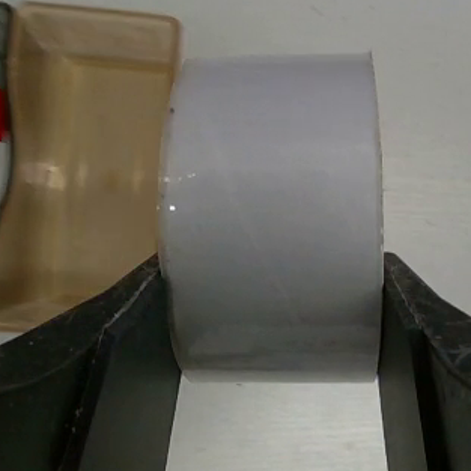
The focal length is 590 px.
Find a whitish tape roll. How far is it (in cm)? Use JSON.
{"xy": [270, 247], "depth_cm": 12.2}
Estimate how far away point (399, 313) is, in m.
0.100
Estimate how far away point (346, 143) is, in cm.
12.4
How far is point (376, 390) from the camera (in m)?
0.362
